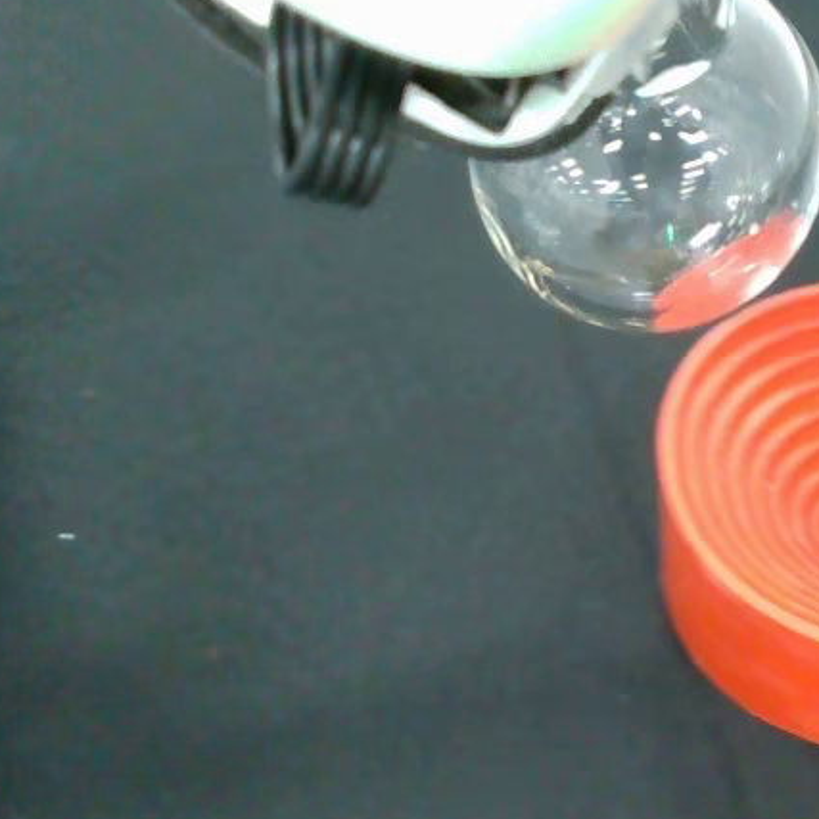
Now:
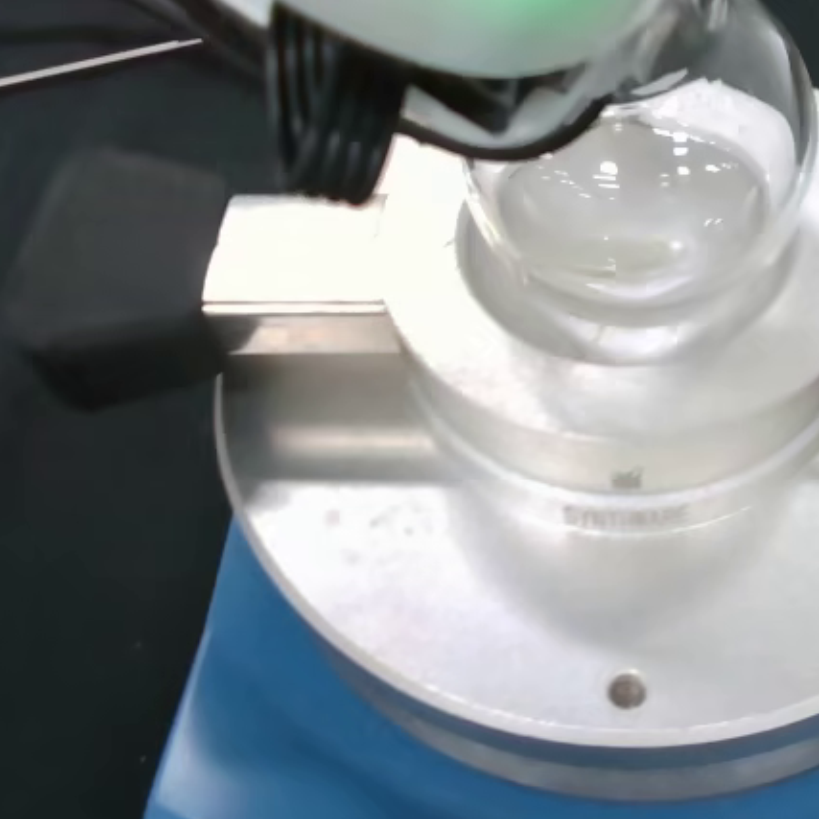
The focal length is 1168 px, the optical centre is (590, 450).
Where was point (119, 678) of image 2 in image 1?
out of view
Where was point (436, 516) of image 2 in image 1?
out of view
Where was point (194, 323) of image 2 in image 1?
out of view
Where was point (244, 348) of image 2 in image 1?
out of view
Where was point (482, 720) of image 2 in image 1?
out of view
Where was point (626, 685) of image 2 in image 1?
out of view
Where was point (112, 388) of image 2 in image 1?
out of view
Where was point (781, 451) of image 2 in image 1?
out of view
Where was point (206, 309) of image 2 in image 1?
out of view
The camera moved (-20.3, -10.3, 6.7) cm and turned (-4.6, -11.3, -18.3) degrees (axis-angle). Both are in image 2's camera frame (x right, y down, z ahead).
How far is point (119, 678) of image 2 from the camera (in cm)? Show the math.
Same point in image 1: out of view, so can't triangulate
Depth ~ 26.7 cm
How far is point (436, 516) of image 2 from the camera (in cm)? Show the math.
Same point in image 1: out of view, so can't triangulate
Depth ~ 18.8 cm
